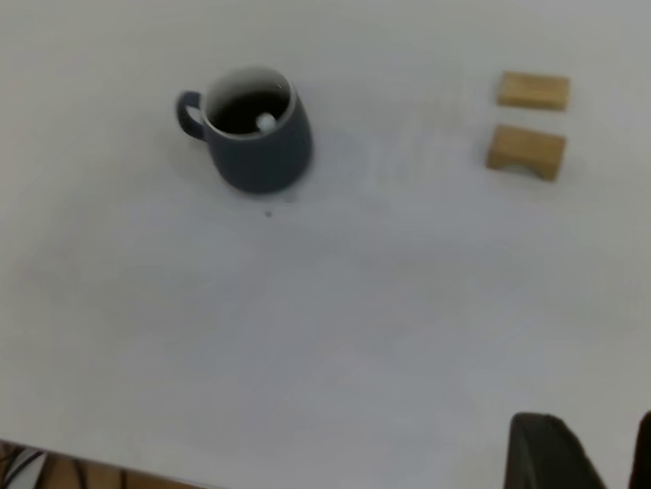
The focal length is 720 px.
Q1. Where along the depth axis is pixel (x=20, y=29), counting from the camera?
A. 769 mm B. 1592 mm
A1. A

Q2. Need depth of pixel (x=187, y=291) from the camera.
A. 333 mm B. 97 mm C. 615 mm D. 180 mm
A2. C

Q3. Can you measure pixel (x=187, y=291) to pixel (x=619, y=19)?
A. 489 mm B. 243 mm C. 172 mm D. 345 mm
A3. A

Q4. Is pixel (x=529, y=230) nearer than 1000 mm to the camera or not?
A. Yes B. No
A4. A

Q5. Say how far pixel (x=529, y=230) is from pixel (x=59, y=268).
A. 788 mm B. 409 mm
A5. B

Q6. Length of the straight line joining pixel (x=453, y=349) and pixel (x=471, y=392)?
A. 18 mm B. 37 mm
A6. B

